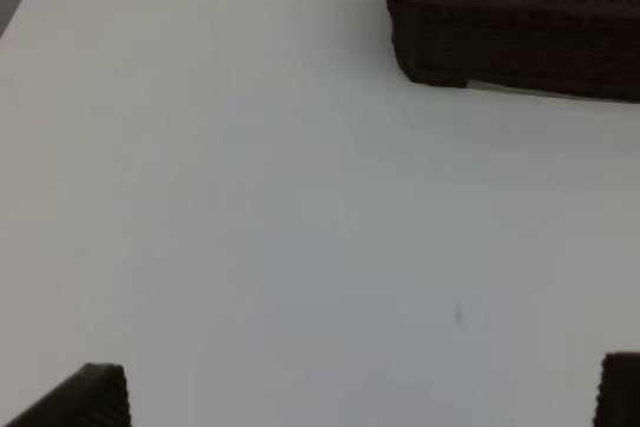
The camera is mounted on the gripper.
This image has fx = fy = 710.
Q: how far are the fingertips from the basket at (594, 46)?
43 cm

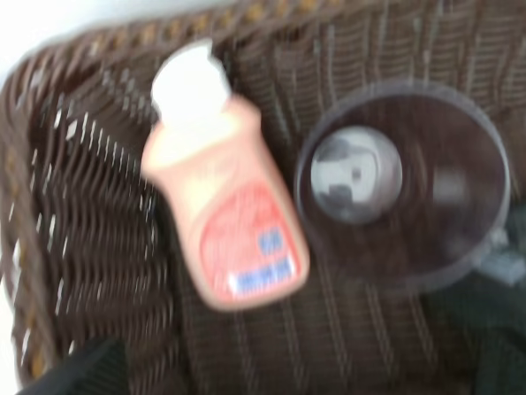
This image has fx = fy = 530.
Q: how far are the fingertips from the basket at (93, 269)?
12 cm

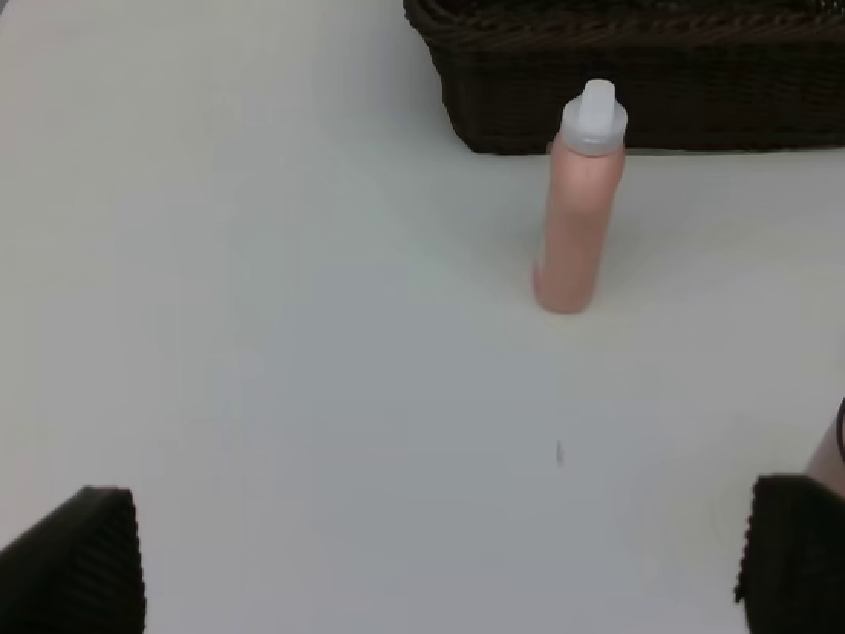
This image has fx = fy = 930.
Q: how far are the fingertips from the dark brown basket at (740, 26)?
40 cm

